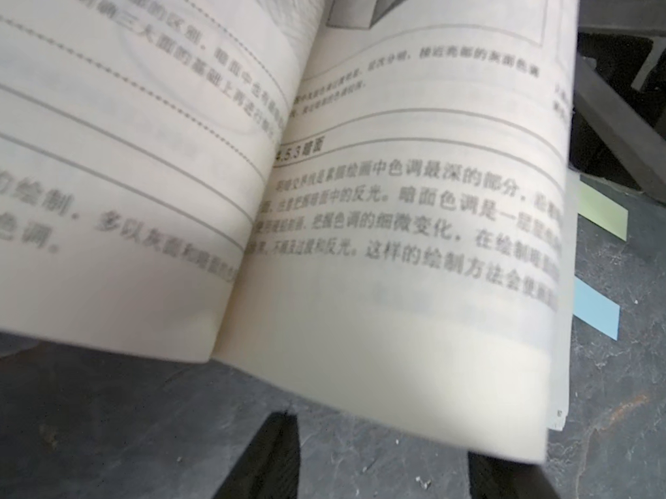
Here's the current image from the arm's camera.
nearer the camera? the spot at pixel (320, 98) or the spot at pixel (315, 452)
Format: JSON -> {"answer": "spot at pixel (320, 98)"}
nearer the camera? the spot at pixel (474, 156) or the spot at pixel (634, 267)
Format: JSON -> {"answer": "spot at pixel (474, 156)"}
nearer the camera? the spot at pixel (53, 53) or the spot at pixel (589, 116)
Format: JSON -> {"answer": "spot at pixel (53, 53)"}
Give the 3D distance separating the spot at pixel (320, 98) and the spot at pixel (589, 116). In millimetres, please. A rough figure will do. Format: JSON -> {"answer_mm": 99}
